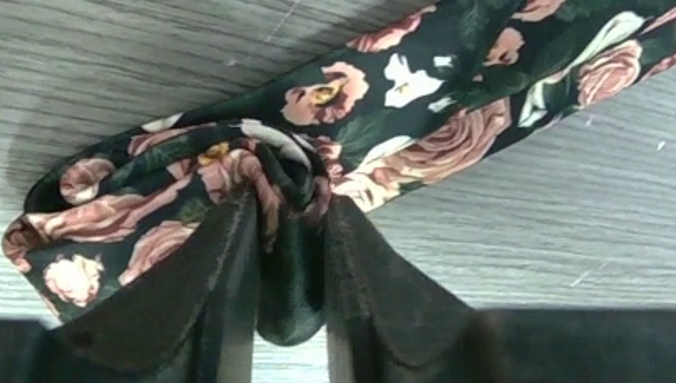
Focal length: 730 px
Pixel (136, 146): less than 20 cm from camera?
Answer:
Yes.
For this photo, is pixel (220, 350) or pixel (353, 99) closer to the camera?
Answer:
Pixel (220, 350).
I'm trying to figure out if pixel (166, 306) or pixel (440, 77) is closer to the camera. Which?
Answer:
Pixel (166, 306).
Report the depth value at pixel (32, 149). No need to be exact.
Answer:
14 cm.
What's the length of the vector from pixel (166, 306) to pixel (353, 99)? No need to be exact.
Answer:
8 cm.
